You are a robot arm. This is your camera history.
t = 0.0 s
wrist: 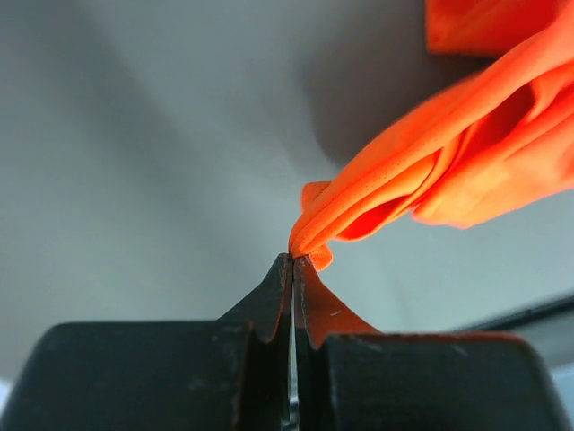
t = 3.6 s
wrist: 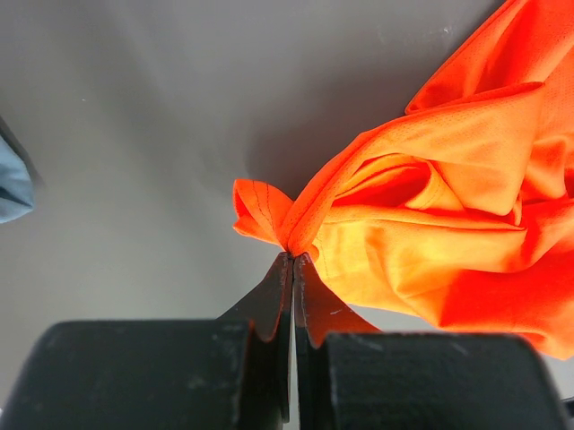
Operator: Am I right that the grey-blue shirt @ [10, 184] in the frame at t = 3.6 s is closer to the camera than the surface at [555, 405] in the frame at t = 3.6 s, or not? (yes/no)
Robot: No
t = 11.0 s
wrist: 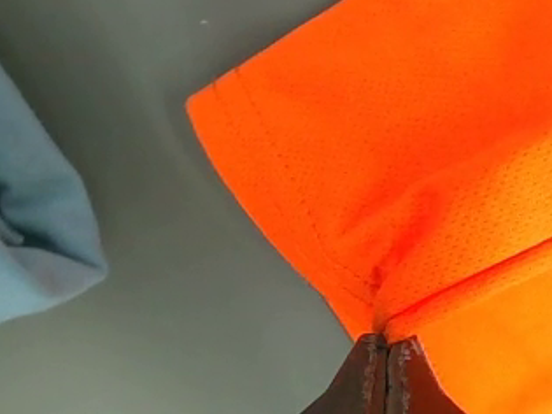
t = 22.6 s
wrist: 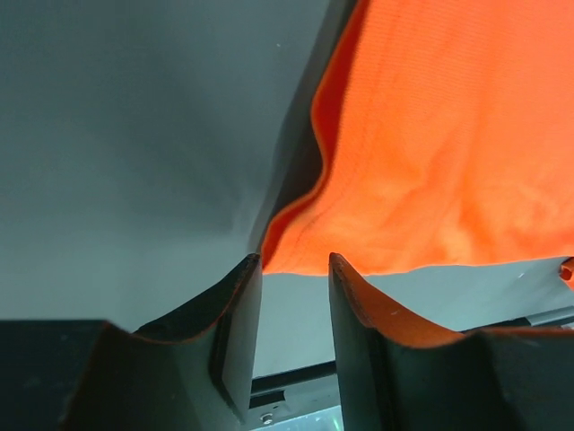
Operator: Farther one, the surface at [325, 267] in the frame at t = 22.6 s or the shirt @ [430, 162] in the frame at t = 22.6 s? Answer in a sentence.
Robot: Comparing how far the surface at [325, 267] in the frame at t = 22.6 s and the shirt @ [430, 162] in the frame at t = 22.6 s are from the camera, the farther is the surface at [325, 267] in the frame at t = 22.6 s.
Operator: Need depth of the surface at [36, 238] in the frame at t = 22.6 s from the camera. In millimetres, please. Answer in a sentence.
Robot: The surface at [36, 238] in the frame at t = 22.6 s lies at roughly 126mm from the camera.
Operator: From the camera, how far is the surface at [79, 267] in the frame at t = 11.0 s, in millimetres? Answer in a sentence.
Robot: The estimated depth of the surface at [79, 267] in the frame at t = 11.0 s from the camera is 185mm.
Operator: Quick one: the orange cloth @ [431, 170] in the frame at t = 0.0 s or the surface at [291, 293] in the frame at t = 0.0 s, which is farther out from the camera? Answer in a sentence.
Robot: Of the surface at [291, 293] in the frame at t = 0.0 s and the orange cloth @ [431, 170] in the frame at t = 0.0 s, the more remote from the camera is the orange cloth @ [431, 170] in the frame at t = 0.0 s.
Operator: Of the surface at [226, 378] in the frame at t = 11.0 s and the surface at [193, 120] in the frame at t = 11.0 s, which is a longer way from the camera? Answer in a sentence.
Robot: Measured from the camera, the farther of the surface at [226, 378] in the frame at t = 11.0 s and the surface at [193, 120] in the frame at t = 11.0 s is the surface at [226, 378] in the frame at t = 11.0 s.
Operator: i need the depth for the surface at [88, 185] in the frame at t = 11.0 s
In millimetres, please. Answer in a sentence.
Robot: The distance from the camera to the surface at [88, 185] in the frame at t = 11.0 s is 206mm.
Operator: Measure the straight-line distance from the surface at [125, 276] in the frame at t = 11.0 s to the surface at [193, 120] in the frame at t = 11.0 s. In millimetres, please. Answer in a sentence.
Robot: As the crow flies, the surface at [125, 276] in the frame at t = 11.0 s to the surface at [193, 120] in the frame at t = 11.0 s is 57mm.
